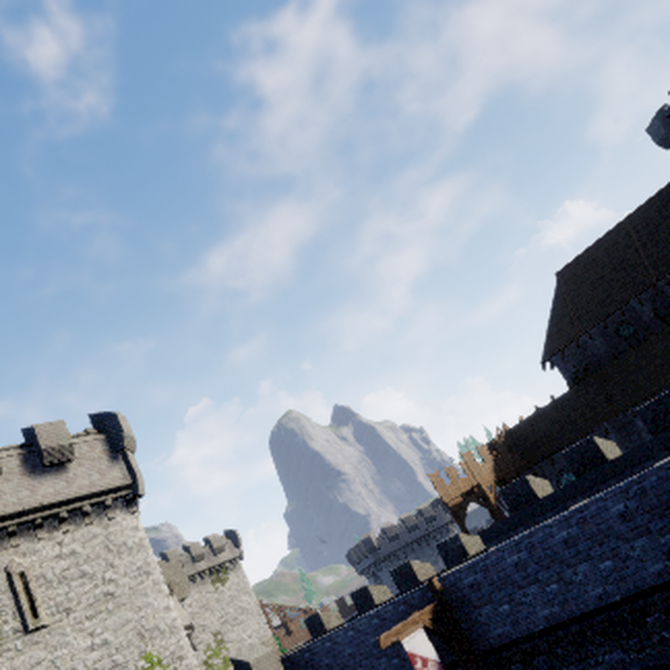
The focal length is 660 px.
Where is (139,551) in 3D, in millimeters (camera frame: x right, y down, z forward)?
(-8289, 9194, 27437)

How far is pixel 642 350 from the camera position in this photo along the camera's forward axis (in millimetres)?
42539

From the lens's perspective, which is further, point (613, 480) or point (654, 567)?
point (613, 480)

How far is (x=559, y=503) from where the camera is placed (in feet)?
74.4

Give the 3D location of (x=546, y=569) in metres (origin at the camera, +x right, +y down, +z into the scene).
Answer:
(6.19, 6.90, 19.21)

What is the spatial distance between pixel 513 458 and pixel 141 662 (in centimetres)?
2883

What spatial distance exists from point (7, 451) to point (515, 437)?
34.7 m

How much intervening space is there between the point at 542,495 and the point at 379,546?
175 feet

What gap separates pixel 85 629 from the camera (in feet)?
79.8

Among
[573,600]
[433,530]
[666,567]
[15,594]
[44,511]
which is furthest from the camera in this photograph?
[433,530]

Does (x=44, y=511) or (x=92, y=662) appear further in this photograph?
(x=44, y=511)

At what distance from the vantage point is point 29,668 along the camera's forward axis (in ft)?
73.7

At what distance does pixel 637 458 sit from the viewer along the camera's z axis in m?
20.9

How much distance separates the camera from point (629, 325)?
44.9 m

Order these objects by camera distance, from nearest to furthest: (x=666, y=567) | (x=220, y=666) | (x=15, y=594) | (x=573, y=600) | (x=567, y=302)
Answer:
(x=666, y=567)
(x=573, y=600)
(x=15, y=594)
(x=567, y=302)
(x=220, y=666)

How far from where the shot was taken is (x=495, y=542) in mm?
24441

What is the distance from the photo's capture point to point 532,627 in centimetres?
1964

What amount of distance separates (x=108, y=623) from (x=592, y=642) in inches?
687

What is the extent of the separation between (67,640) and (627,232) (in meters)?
42.1

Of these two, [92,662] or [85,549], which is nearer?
[92,662]

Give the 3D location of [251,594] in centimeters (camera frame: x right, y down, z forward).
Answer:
(-851, 2640, 6573)

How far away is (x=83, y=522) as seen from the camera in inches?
1053

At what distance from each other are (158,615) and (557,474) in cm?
2949
